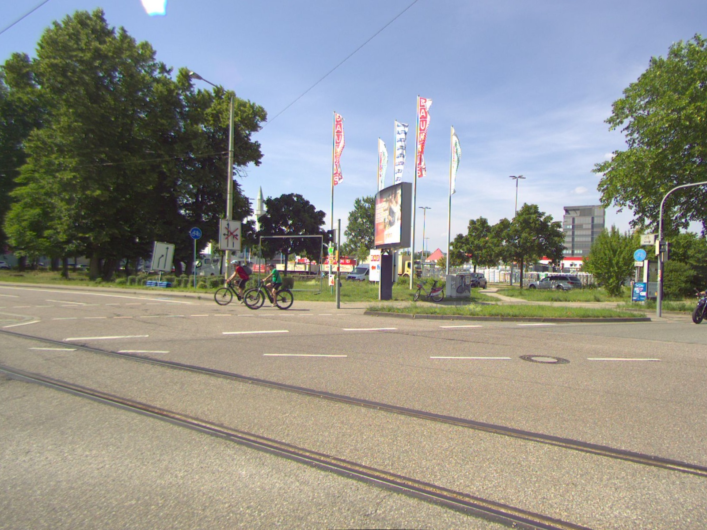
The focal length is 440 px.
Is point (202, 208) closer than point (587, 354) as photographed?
No

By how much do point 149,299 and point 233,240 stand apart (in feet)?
22.2

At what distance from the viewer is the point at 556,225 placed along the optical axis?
3516 cm

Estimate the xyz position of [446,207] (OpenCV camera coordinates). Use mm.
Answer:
(7020, -4139, 32370)

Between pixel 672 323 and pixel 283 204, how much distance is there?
34.5 meters

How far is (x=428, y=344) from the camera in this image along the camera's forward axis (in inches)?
344

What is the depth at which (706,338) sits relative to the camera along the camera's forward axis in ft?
34.0

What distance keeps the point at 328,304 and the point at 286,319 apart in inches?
206

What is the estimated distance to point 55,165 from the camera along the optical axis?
40.7 meters

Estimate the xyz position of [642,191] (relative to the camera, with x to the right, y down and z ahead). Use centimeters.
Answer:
(1425, -351, 2063)

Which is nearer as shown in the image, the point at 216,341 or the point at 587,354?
the point at 587,354

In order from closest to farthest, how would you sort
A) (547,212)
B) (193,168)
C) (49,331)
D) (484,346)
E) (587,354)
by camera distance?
(587,354) < (484,346) < (49,331) < (547,212) < (193,168)

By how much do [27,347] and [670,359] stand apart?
448 inches

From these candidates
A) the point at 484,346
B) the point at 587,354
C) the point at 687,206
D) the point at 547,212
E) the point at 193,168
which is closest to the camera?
the point at 587,354

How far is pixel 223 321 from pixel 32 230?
115 feet

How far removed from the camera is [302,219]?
42.7 m

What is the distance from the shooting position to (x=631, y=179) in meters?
21.3

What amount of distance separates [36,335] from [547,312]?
14.6 meters

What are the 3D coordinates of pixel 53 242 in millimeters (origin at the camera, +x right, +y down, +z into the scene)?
(-25715, -1871, 39208)

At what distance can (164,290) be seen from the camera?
22402mm

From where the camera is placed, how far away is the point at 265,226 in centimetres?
4561

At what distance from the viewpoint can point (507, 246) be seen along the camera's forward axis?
35.1m

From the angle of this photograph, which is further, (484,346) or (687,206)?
(687,206)
